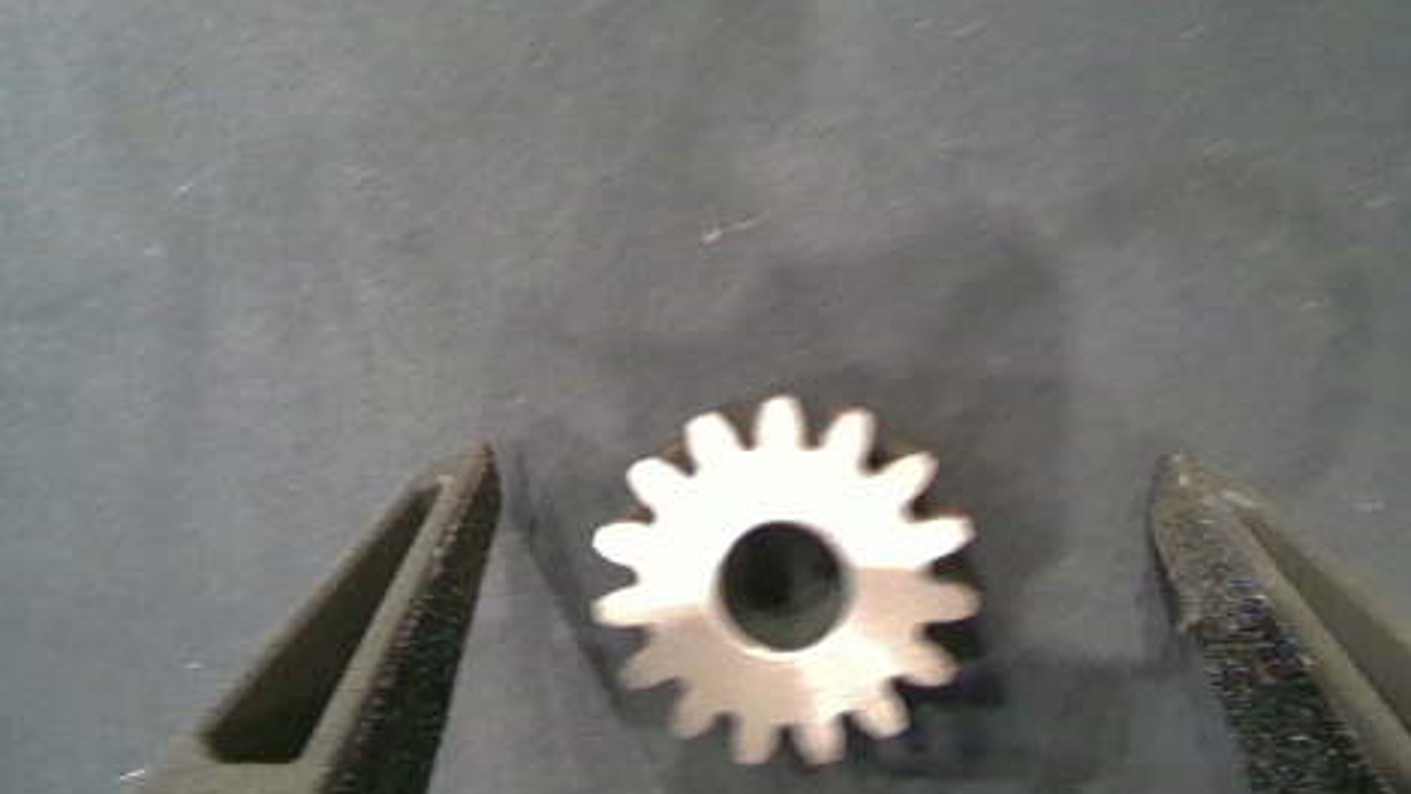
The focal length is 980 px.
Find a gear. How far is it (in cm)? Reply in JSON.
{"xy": [789, 597], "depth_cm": 12.9}
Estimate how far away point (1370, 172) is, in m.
0.123
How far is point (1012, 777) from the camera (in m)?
0.137
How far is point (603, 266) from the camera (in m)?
0.129
